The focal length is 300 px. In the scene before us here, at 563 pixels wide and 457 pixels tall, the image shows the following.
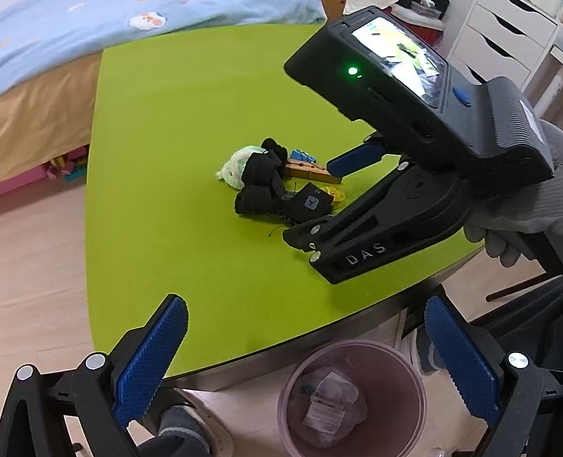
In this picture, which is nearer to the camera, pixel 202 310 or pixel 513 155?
pixel 513 155

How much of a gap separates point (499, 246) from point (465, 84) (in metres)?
0.098

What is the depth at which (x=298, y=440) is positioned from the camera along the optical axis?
0.419m

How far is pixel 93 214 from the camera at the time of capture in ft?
0.810

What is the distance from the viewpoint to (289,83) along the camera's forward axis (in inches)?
15.36

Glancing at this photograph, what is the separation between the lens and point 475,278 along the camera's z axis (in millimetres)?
700

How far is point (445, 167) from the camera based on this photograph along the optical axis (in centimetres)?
10.3

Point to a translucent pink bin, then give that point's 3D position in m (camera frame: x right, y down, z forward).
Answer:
[351, 411], at (0.124, 0.345, 0.464)

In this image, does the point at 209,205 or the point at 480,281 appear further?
the point at 480,281

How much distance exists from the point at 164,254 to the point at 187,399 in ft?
1.195

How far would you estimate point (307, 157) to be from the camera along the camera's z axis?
292 mm

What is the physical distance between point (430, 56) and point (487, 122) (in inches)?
1.70

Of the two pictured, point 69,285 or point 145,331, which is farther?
point 69,285

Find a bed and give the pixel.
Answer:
[63, 19]

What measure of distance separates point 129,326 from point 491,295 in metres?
0.847

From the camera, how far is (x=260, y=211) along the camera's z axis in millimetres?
242

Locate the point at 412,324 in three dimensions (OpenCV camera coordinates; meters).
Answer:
(0.272, 0.207, 0.556)

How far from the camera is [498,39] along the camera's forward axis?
0.633m

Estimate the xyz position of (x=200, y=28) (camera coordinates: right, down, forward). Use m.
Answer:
(-0.176, -0.404, 0.484)
